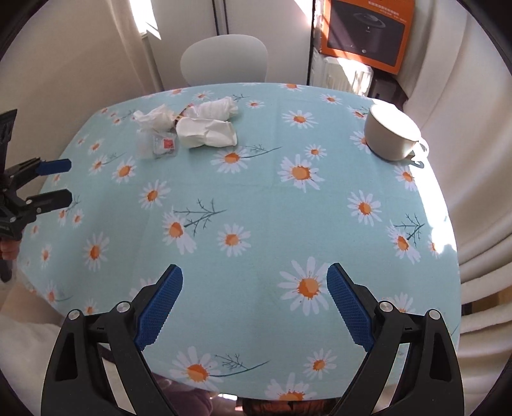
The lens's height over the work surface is 215 mm.
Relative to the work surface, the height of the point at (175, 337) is 0 mm.
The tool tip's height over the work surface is 84 mm.
